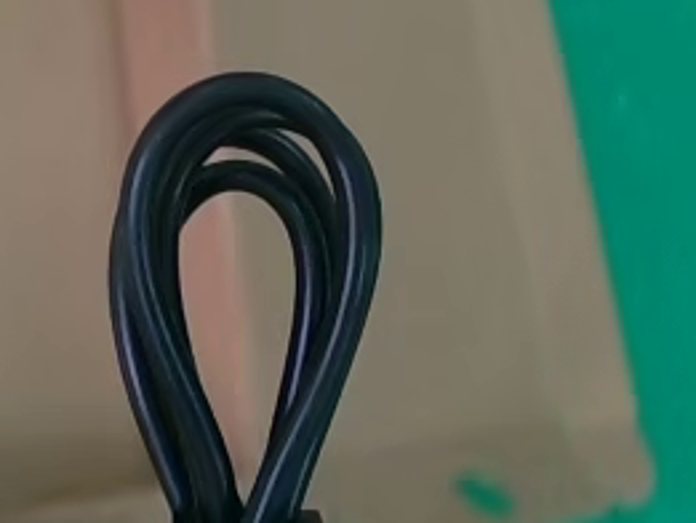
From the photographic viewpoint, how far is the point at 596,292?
49.2 cm

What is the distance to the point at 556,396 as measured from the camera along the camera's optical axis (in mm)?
462

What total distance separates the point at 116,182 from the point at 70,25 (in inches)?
2.49

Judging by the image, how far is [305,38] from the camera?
39.7cm

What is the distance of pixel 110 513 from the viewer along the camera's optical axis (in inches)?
11.73

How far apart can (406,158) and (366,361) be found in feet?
0.302

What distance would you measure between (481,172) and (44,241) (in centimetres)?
19.9

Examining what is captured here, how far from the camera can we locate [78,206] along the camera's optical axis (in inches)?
14.49

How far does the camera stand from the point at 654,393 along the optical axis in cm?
50.2

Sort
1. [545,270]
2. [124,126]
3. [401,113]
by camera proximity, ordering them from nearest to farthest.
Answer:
[124,126] < [401,113] < [545,270]

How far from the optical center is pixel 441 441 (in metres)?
0.399

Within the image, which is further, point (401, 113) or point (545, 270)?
point (545, 270)

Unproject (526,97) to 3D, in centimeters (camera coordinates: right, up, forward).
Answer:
(8.2, 7.7, 49.8)

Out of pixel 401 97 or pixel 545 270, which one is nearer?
pixel 401 97

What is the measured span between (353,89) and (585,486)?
0.596 feet

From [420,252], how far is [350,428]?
0.086m

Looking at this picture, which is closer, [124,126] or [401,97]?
[124,126]

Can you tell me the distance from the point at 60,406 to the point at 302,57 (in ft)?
0.514

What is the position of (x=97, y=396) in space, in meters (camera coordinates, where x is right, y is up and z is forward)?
(-0.086, -0.046, 0.357)

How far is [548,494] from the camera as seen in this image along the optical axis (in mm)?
414

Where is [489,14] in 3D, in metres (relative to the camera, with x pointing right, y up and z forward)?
(0.065, 0.116, 0.497)

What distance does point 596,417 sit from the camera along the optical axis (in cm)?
47.1

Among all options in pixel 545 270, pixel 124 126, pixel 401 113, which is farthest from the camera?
pixel 545 270
